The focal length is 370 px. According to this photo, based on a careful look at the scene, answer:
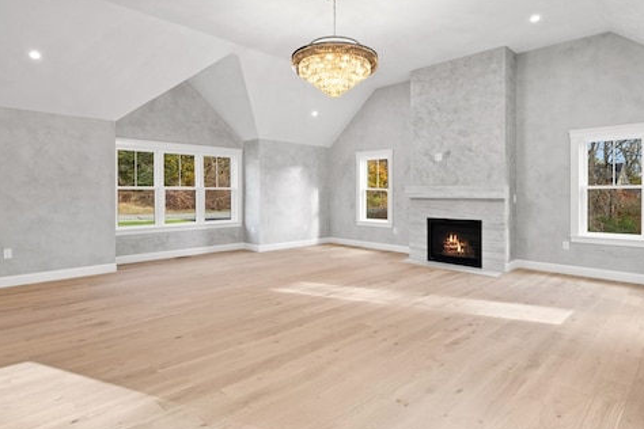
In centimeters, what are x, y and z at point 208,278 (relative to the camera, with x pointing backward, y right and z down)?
(-550, -165, 93)

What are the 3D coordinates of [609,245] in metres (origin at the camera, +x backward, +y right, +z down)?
(-5.25, 4.01, 0.41)

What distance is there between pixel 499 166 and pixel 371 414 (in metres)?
4.62

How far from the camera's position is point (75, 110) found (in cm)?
549

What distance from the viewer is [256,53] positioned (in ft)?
19.5

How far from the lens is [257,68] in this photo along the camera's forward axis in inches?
244

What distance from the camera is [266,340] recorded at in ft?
10.6

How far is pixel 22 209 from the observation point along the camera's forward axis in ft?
17.0

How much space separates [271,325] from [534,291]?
132 inches

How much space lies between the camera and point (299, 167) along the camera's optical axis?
8523mm

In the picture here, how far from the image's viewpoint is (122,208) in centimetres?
668

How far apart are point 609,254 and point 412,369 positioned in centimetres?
428

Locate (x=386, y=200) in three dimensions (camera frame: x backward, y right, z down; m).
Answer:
(-8.24, 1.42, -0.33)

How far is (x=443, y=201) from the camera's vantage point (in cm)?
633

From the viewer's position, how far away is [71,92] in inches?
204

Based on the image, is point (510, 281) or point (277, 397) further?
point (510, 281)

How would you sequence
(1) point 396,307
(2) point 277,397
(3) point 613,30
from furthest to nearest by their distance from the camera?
(3) point 613,30 → (1) point 396,307 → (2) point 277,397

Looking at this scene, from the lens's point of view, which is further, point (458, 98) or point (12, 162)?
point (458, 98)

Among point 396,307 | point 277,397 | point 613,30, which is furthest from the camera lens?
point 613,30

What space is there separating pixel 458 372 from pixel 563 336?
132 cm

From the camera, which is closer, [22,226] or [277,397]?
[277,397]

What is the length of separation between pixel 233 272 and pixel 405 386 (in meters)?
4.01

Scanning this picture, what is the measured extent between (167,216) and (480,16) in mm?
6167
